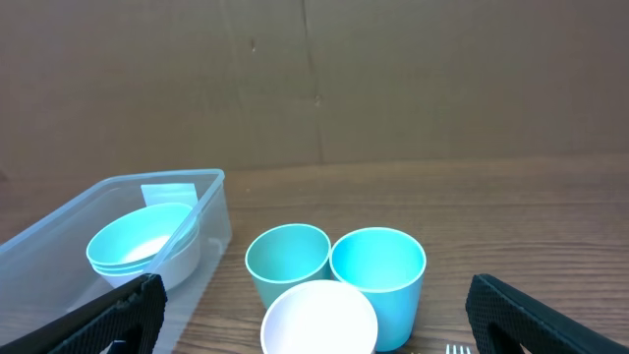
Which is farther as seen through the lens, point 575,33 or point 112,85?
point 112,85

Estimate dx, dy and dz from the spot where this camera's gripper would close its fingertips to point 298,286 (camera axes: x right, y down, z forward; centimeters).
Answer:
(-1.0, 4.7, 14.0)

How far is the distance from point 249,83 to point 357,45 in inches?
8.06

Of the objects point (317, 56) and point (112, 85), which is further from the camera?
point (112, 85)

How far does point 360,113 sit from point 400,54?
119 mm

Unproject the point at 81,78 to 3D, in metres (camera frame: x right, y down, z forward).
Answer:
(-0.464, -0.196, 0.635)

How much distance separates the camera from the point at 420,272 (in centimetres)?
23.4

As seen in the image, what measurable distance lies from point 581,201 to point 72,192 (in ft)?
2.997

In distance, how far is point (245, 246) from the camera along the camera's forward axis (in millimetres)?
435

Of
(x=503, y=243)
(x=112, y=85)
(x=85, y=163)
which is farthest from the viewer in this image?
(x=85, y=163)

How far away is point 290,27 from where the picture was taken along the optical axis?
532 millimetres

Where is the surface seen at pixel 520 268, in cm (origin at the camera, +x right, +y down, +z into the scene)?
(22.1, 9.9, 33.5)

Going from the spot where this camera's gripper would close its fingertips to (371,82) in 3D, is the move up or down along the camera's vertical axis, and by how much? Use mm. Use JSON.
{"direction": "up", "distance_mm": 197}

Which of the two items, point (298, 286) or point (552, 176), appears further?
point (552, 176)

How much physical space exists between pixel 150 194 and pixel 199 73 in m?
0.262

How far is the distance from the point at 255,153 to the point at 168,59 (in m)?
0.237

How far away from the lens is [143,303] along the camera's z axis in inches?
3.33

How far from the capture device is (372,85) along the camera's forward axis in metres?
0.553

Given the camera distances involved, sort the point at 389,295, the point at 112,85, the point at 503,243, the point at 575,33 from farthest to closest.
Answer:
the point at 112,85, the point at 575,33, the point at 503,243, the point at 389,295

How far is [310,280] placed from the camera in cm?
24.8

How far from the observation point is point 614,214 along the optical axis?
15.44 inches

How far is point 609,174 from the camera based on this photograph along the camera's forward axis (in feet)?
1.564

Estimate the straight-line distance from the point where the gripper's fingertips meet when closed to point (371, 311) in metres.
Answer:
0.133

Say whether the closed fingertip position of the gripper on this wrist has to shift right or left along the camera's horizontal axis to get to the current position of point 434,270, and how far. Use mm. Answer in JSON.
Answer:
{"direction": "right", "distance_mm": 136}

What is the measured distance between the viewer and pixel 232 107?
615 mm

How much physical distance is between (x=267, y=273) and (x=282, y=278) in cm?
2.3

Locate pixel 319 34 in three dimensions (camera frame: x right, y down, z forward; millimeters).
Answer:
(14, -235, 531)
